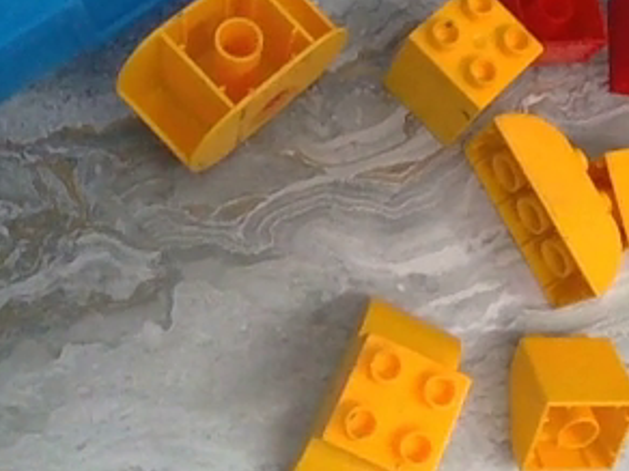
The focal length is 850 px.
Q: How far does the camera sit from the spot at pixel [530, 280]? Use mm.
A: 281
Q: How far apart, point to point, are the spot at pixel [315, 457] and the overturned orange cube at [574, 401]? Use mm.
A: 76
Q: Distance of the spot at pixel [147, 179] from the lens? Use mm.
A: 271
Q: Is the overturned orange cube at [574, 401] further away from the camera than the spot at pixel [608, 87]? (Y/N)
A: N.
